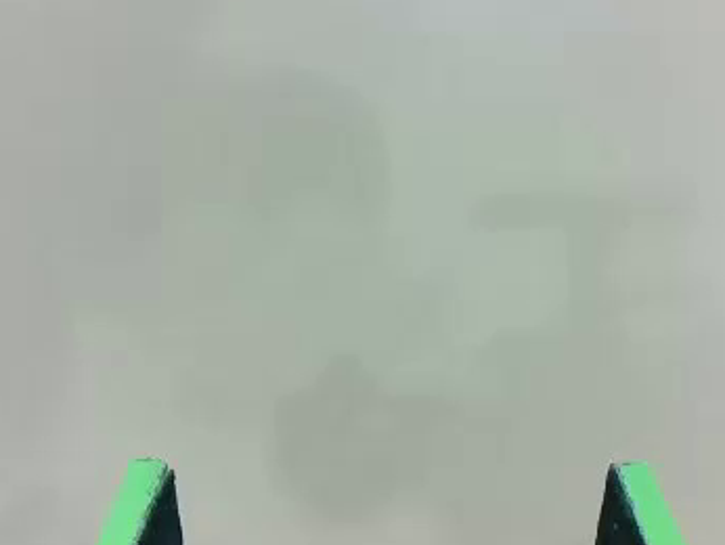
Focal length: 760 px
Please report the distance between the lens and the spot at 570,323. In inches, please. 11.0 in, roughly.
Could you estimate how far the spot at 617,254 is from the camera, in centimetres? It's about 28.5 cm away.
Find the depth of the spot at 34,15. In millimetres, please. Maybe 259 mm.
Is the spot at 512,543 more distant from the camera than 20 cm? yes
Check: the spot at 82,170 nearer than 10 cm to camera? no
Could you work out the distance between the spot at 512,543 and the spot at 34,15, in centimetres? 26.7 cm or so.
